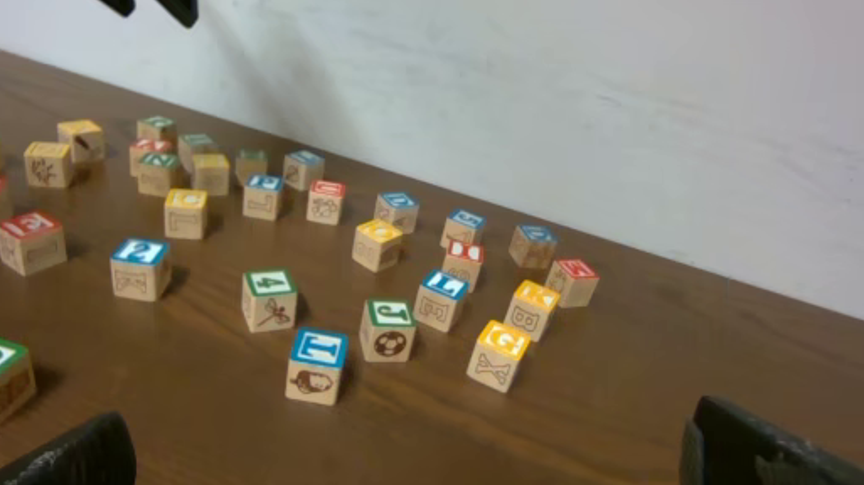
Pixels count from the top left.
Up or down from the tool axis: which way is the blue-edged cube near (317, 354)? down
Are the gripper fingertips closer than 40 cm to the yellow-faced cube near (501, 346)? yes
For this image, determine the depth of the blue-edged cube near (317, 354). 31.5 cm
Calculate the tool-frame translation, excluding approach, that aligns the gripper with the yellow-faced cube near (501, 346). right by 6.4 cm, then down by 13.0 cm
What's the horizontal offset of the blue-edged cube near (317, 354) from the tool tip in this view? left by 4.9 cm
